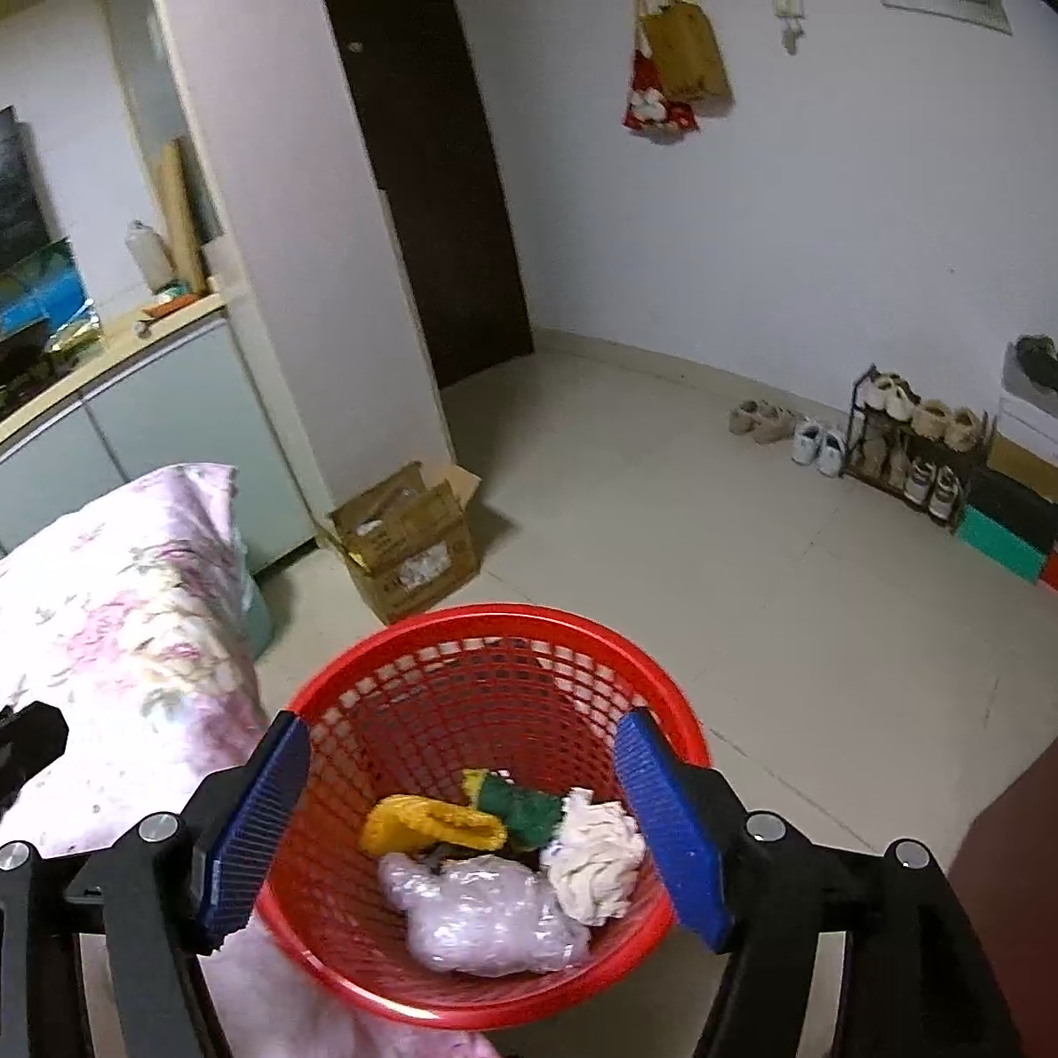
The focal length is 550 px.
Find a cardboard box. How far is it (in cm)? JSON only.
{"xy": [405, 542], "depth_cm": 114.0}
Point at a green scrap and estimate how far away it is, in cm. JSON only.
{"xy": [518, 799], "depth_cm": 34.0}
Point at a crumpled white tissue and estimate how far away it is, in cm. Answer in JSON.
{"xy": [592, 853], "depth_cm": 25.6}
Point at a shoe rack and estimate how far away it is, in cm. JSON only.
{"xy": [912, 443], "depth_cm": 105.6}
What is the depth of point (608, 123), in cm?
133.6
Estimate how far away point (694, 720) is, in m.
0.21
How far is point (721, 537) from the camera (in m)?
1.22
